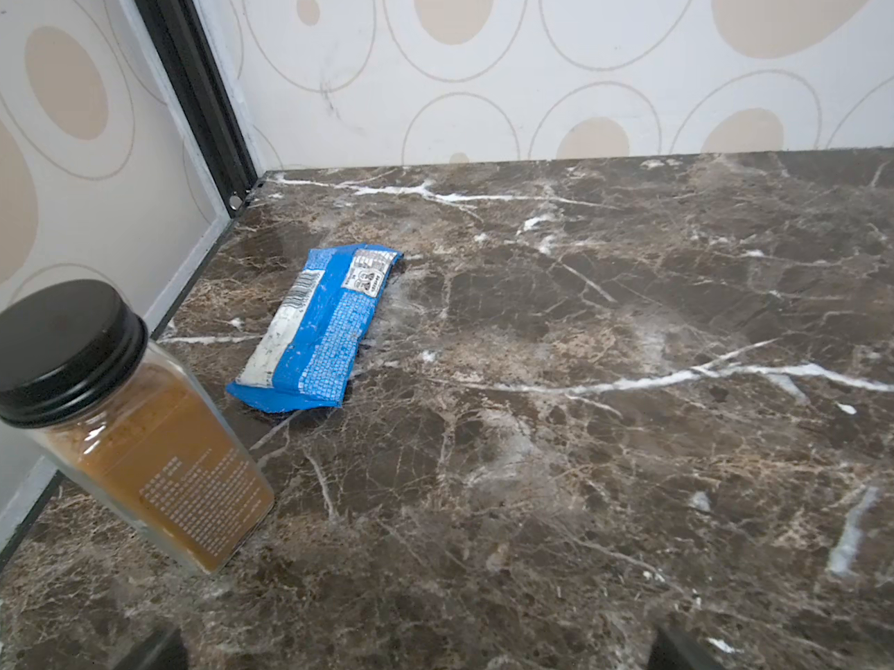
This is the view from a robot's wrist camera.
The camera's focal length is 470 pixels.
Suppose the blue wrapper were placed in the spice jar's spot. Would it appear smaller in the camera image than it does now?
No.
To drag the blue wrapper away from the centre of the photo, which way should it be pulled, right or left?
Left.
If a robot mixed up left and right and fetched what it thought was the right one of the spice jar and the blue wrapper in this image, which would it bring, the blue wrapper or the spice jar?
The spice jar.
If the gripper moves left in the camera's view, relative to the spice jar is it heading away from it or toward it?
Toward it.
